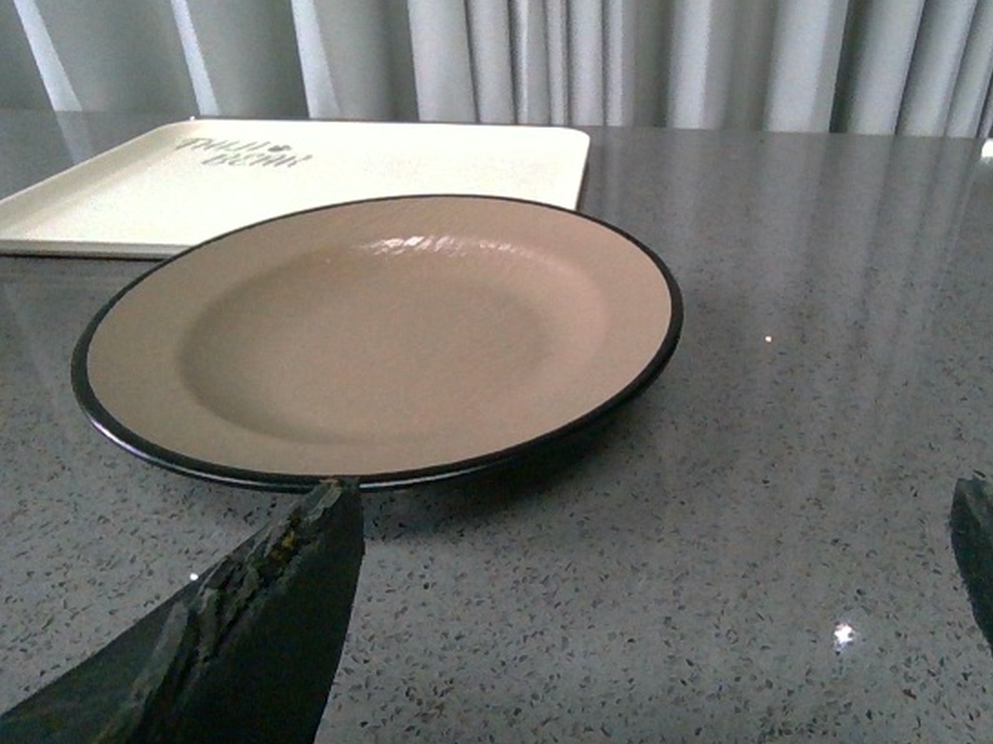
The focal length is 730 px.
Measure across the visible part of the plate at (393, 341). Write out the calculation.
Real size ≈ 20.9 cm
Opposite edges: (77, 394), (679, 293)
Size in pixels = sqrt((679 - 77)^2 + (394 - 293)^2) = 610 px
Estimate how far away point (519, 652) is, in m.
0.203
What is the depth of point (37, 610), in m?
0.215
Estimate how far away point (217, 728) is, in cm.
6.8
